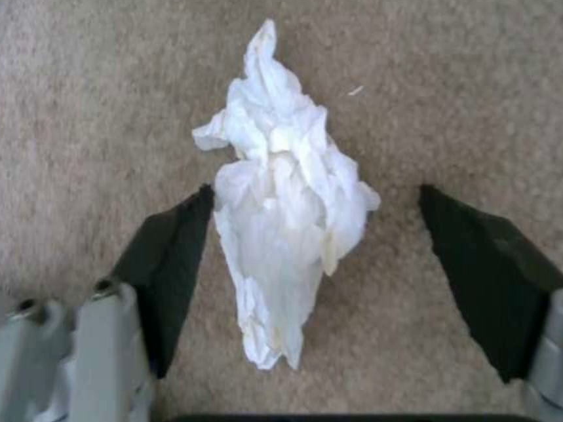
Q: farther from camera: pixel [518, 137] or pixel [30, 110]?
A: pixel [30, 110]
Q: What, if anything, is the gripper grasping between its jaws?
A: The gripper is not grasping anything, as its jaws are open.
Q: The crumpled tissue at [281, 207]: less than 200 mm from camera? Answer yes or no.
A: yes
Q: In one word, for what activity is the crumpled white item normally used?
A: Wiping
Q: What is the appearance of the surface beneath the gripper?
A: The surface is brownish and has a speckled, textured appearance.
